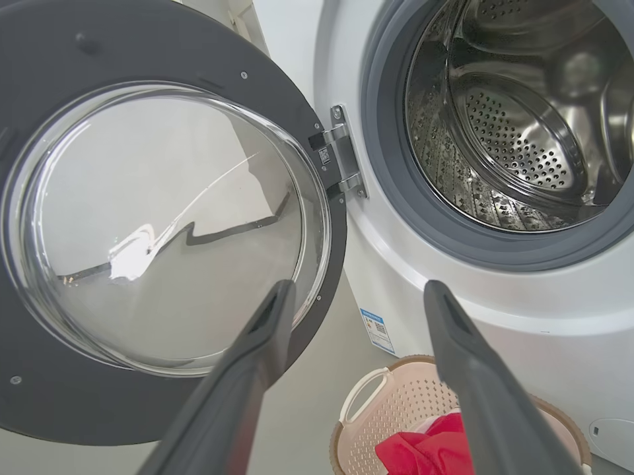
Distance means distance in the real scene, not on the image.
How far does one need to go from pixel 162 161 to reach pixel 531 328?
44.6cm

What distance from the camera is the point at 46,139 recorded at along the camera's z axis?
293mm

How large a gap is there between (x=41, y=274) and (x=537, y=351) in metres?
0.52

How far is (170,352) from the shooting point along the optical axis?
371 mm

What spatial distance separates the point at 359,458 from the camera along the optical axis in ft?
1.38

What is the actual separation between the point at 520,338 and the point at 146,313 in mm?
427

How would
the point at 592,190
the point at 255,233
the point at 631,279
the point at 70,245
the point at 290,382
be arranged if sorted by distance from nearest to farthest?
the point at 631,279 < the point at 70,245 < the point at 255,233 < the point at 592,190 < the point at 290,382

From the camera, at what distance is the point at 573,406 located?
1.154ft

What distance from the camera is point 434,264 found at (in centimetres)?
43.8

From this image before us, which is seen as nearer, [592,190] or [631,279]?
[631,279]

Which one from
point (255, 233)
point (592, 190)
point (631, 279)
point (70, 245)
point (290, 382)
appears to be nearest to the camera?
point (631, 279)

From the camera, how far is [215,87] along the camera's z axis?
350 mm

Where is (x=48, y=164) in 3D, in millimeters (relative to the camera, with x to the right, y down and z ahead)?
(-233, -63, 295)

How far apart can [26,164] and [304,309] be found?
0.32m

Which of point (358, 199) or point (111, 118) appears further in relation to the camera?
point (358, 199)

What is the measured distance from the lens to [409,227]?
437 millimetres

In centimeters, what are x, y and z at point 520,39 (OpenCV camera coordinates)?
(31.8, -31.3, 47.2)

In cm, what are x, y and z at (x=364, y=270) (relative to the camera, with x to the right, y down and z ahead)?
(8.2, 5.9, 55.0)

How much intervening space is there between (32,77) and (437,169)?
54.9cm

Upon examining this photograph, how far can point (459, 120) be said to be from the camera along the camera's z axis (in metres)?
0.60

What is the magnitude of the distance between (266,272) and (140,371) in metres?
0.17

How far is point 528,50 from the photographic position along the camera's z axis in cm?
47.4

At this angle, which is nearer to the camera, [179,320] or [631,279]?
[631,279]
